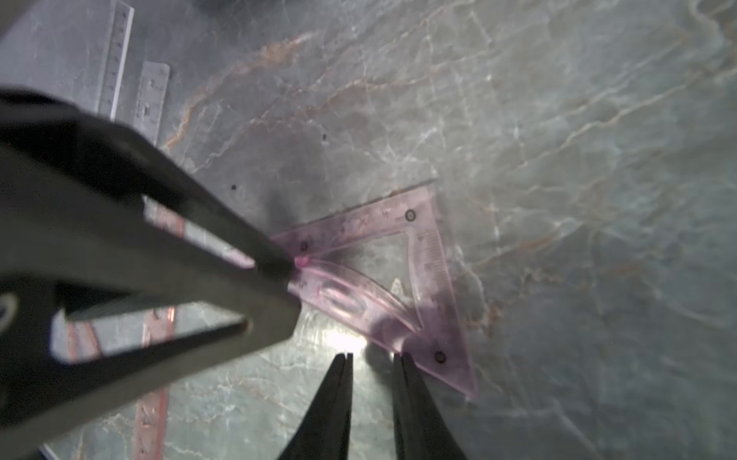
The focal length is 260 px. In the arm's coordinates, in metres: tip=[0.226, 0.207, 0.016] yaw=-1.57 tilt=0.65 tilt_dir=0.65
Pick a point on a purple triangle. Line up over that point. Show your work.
Purple triangle: pixel (359, 303)
Going straight down, the gripper lands at: (379, 361)
Error right in the image ≈ -0.009 m
Error up in the image ≈ 0.021 m
Image right, in the arm's axes = (cos(yaw), sin(yaw)) = (cos(-1.57), sin(-1.57)) = (0.001, -1.000)
Image up, in the arm's axes = (-sin(yaw), cos(yaw)) = (1.000, 0.001)
Move = error right * image right + error up * image up = -0.009 * (0.001, -1.000) + 0.021 * (1.000, 0.001) = (0.021, 0.009) m
Goal = tip + move = (0.226, 0.207) + (0.021, 0.009) = (0.247, 0.216) m
Distance to move = sqrt(0.021^2 + 0.009^2) = 0.023 m
Lined up already (within 0.02 m)? 0.023 >= 0.02, so no
